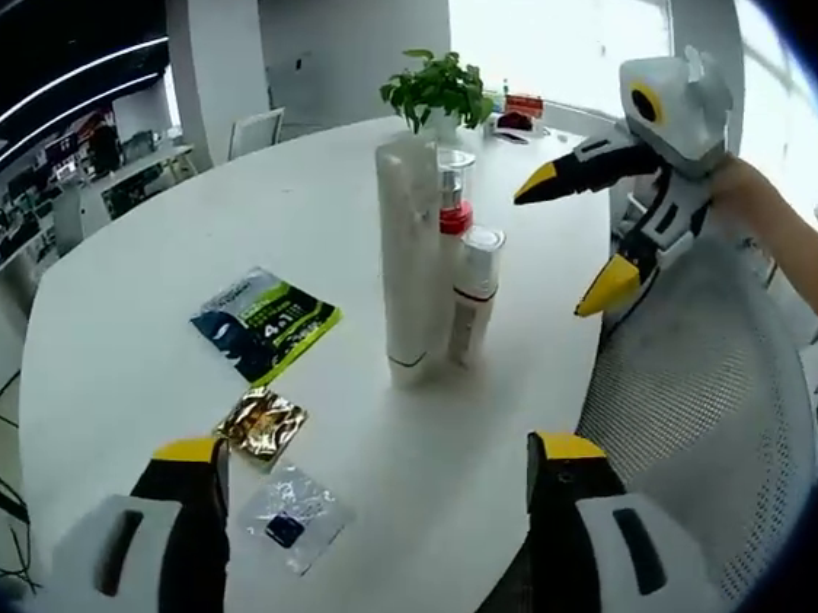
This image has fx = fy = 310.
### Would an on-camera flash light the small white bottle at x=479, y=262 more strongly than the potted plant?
yes

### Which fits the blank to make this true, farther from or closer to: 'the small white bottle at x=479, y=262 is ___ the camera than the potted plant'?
closer to

